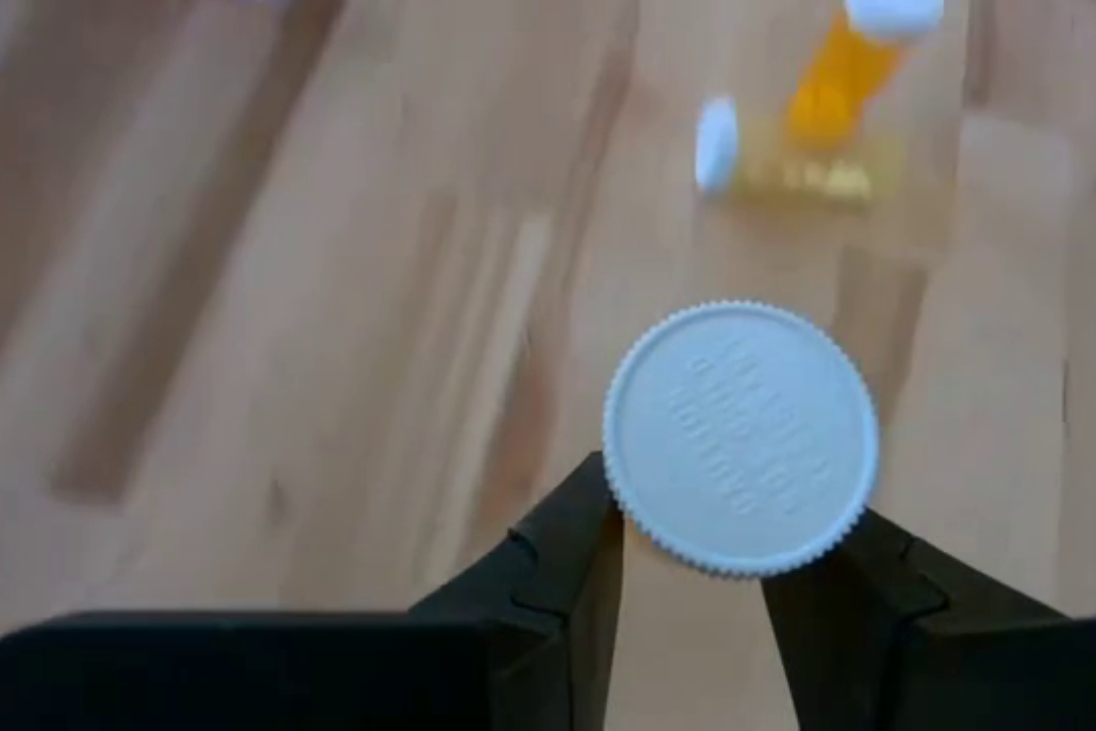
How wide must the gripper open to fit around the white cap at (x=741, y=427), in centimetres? 2.8 cm.
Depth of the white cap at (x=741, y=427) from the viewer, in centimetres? 6.7 cm.
